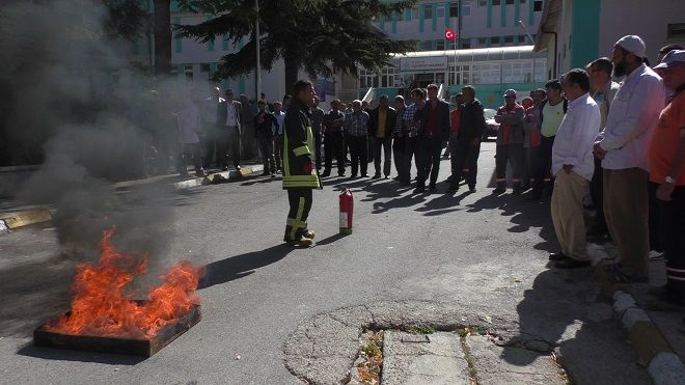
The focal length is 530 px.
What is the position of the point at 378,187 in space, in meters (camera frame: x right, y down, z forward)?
(0.77, -0.11, 11.51)

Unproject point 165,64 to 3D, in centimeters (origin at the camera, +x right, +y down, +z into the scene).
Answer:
(-349, -252, 1052)

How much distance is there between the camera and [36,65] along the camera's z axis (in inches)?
250

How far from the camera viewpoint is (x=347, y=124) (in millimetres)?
13156

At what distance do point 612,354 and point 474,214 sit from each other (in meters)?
4.84

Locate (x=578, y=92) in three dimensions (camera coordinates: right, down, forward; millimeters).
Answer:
(2278, -961, 5137)

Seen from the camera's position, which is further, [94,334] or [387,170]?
[387,170]

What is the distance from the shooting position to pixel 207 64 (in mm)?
22672

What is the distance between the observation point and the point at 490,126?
26922mm

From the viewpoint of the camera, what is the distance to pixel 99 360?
11.7ft

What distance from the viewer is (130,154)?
26.4 ft

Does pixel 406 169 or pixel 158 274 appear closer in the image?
pixel 158 274

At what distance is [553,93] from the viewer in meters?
7.81

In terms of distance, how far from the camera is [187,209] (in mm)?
9258

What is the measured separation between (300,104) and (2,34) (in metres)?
3.38

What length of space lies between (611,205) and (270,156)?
9.86 m

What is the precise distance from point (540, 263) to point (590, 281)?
700 millimetres

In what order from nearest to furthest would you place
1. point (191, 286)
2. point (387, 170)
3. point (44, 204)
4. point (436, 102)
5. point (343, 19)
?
1. point (191, 286)
2. point (44, 204)
3. point (436, 102)
4. point (387, 170)
5. point (343, 19)

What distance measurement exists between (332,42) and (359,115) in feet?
22.3

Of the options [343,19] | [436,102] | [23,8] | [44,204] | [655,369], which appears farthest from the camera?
[343,19]

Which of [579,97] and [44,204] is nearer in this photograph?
[579,97]

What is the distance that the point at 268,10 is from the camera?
1816cm

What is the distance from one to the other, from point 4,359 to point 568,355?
12.5 feet
